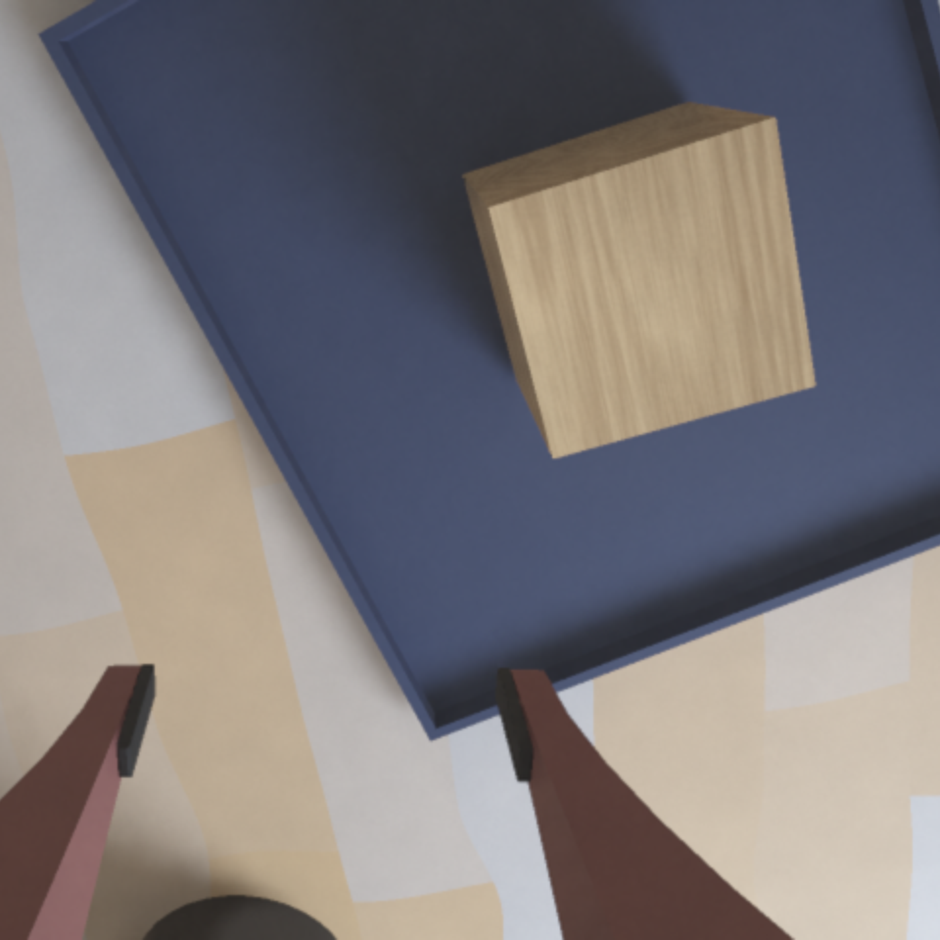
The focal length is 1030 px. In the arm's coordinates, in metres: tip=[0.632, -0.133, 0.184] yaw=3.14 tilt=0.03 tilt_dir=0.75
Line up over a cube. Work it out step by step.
Cube: pixel (645, 273)
Where the gripper would land: (340, 401)
Error right in the image ≈ 0.057 m
Error up in the image ≈ 0.044 m
Image right, in the arm's axes = (cos(yaw), sin(yaw)) = (cos(3.14), sin(3.14)) = (-1.000, 0.002)
Image up, in the arm's axes = (-sin(yaw), cos(yaw)) = (-0.002, -1.000)
Move = error right * image right + error up * image up = 0.057 * (-1.000, 0.002) + 0.044 * (-0.002, -1.000) = (-0.057, -0.044) m
New position = tip + move = (0.632, -0.133) + (-0.057, -0.044) = (0.575, -0.177) m
Distance to move = sqrt((-0.057)^2 + (-0.044)^2) = 0.072 m
Lined up to begin with (within 0.02 m)? 0.072 >= 0.02, so no
